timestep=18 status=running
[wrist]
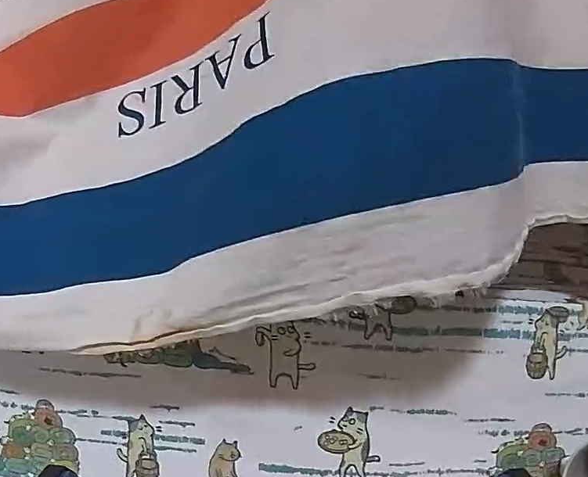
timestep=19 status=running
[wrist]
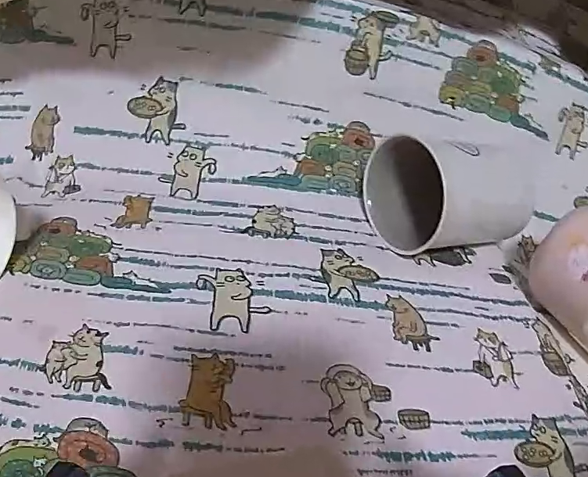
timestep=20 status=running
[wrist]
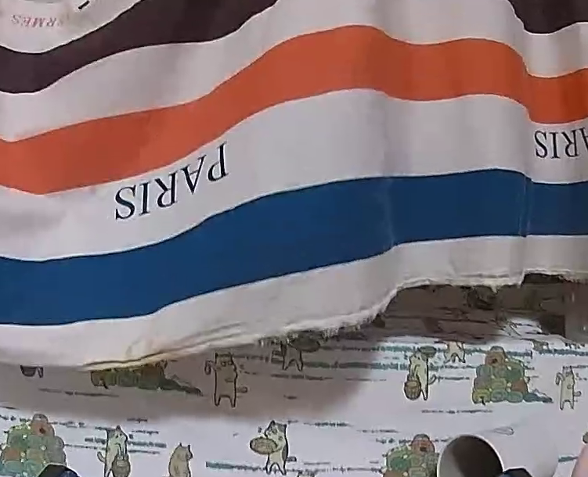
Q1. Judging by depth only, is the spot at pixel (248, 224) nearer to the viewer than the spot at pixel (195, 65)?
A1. yes

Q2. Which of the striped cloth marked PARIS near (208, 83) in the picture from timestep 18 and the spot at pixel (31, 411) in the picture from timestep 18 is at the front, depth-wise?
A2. Pretty sure it's the striped cloth marked PARIS near (208, 83) in the picture from timestep 18.

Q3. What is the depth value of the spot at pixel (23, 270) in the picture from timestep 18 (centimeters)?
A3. Roughly 27.0 cm from the viewpoint.

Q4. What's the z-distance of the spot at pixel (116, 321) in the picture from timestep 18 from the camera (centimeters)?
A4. 25.7 cm or so.

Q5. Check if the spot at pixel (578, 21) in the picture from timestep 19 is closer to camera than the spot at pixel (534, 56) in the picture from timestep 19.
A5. no

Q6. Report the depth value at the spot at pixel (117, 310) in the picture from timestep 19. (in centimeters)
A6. I'd estimate 23.8 cm.

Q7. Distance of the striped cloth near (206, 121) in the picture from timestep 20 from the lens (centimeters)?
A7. Estimated at 43.3 cm.

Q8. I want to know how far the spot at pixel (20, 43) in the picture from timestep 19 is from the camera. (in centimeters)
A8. It's 31.2 cm away.

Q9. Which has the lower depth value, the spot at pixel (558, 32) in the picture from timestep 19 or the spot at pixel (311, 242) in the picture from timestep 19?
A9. That's the spot at pixel (311, 242) in the picture from timestep 19.

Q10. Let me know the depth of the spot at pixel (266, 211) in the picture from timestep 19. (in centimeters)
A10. Approximately 34.0 cm.

